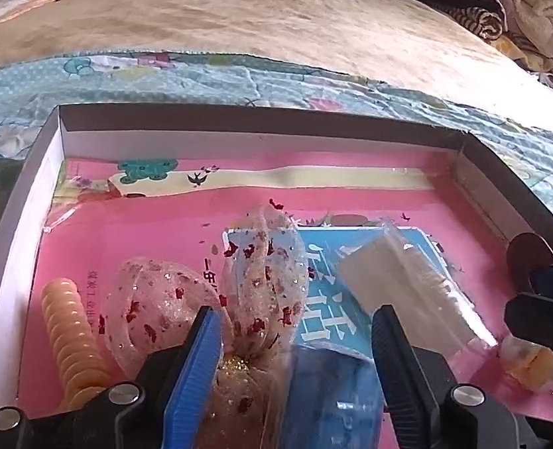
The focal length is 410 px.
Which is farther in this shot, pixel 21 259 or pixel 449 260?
pixel 449 260

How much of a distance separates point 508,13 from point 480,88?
1.210m

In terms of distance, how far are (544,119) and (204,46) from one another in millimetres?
507

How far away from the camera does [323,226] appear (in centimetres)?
22.4

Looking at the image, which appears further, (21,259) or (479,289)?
(479,289)

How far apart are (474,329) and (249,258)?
4.15 inches

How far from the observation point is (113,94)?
301 millimetres

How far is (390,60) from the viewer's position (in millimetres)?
549

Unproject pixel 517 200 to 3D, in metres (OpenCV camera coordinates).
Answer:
(0.170, -0.017, 0.253)

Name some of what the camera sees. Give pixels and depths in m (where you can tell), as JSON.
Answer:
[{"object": "shallow box lid", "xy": [2, 262], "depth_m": 0.132}, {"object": "blue bag", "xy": [335, 420], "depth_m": 0.111}, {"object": "bed", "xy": [227, 22], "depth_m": 0.528}, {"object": "yellow coil hair tie", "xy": [72, 341]}, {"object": "pink booklet", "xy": [162, 227], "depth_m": 0.203}]

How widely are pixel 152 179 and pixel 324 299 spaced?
12.2 cm

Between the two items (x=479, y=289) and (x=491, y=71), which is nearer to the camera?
(x=479, y=289)

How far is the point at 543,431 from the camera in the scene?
6.4cm

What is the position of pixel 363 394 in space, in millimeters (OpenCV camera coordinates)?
(26, 53, 117)

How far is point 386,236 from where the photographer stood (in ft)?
0.649

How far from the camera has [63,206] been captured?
19.9 cm

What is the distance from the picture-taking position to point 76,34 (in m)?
0.414

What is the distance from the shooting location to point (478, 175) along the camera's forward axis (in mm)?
286
